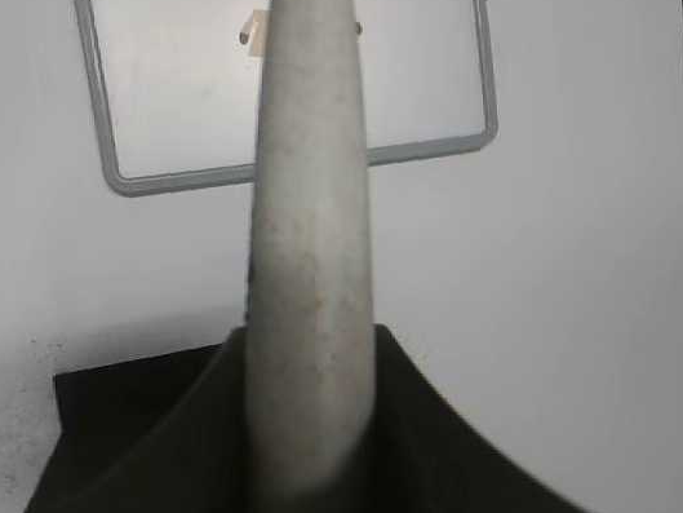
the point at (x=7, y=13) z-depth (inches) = 12.2
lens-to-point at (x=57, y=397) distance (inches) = 13.1
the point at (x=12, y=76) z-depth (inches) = 12.3
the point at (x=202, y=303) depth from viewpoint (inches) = 13.7
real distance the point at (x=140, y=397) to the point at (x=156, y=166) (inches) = 4.9
